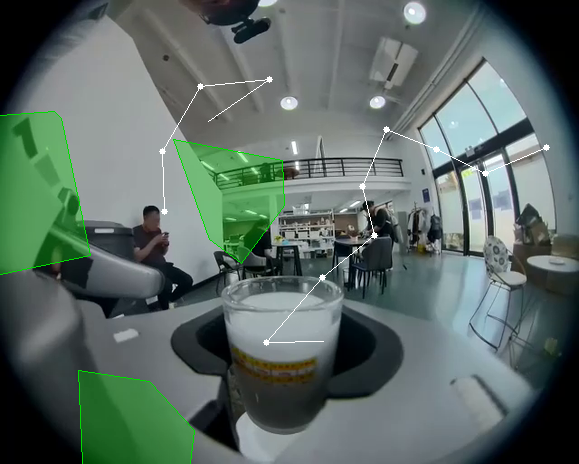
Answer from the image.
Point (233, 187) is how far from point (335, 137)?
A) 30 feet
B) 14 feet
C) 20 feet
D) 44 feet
B) 14 feet
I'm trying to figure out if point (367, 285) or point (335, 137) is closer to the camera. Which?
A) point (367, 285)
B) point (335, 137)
A) point (367, 285)
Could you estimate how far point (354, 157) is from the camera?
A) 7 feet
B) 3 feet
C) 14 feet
C) 14 feet
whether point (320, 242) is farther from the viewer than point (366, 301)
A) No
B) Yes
B) Yes
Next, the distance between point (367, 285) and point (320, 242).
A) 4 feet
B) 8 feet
B) 8 feet
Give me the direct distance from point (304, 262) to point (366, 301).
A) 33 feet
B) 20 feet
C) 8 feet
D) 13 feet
C) 8 feet
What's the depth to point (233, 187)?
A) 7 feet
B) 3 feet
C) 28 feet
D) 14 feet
D) 14 feet
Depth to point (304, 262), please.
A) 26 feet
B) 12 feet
B) 12 feet
